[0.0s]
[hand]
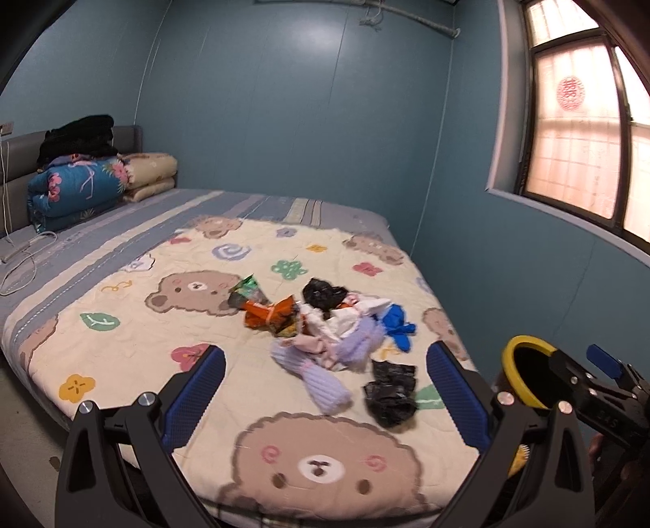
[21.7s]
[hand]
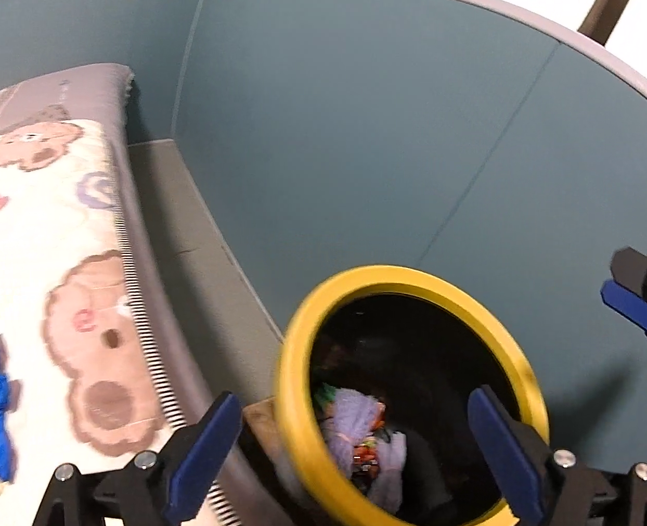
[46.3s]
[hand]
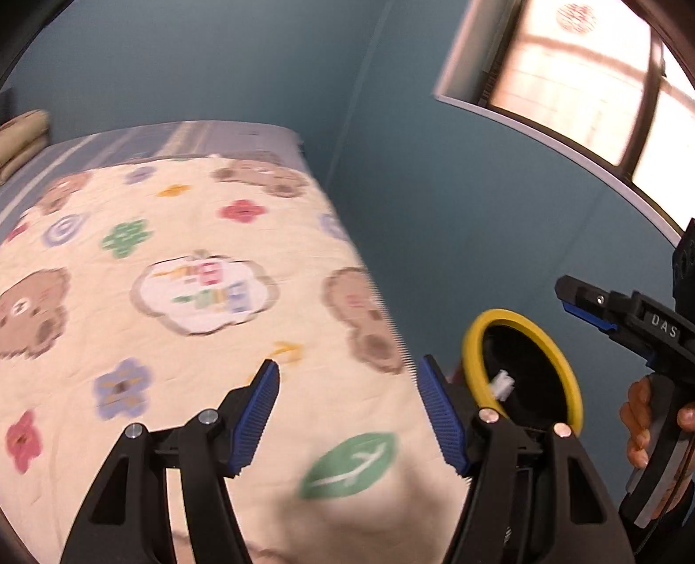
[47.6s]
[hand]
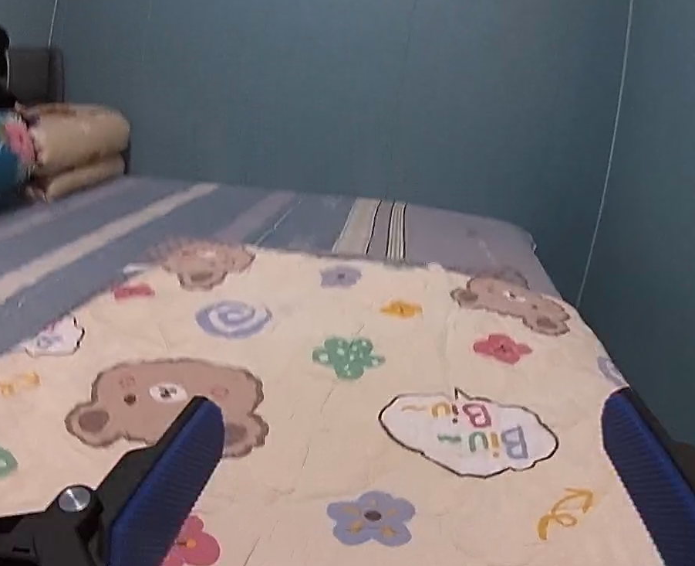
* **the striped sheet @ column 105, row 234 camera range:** 117.5 centimeters
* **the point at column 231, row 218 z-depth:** 142.8 centimeters
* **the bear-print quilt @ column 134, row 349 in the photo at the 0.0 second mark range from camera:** 30.4 centimeters
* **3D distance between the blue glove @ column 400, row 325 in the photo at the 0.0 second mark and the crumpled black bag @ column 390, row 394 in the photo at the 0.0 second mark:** 20.2 centimeters
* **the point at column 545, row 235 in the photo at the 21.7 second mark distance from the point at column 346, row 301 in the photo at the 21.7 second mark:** 23.3 centimeters
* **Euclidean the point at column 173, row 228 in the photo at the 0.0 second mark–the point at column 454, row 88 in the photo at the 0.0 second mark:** 198.4 centimeters
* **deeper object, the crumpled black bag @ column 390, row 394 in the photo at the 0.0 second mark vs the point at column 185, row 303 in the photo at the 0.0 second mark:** The point at column 185, row 303 in the photo at the 0.0 second mark
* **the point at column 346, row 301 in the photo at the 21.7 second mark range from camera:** 28.2 centimeters
